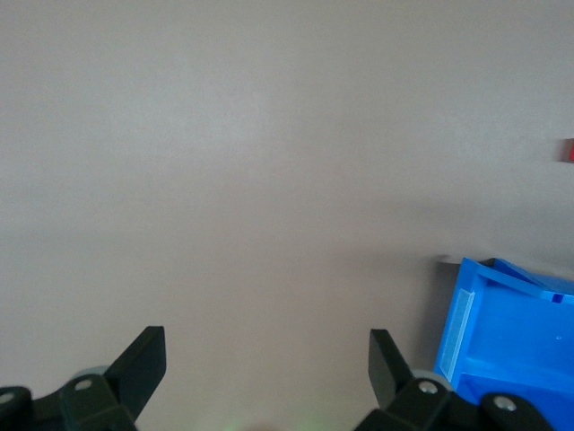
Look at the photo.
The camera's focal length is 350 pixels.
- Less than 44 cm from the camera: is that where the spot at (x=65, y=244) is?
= No.
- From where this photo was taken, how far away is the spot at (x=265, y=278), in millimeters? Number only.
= 619
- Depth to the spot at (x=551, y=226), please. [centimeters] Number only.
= 56.4
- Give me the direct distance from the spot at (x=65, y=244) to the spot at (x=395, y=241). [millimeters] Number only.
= 595
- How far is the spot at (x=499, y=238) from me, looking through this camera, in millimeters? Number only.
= 575
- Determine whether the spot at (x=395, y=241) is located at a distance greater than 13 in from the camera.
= Yes.
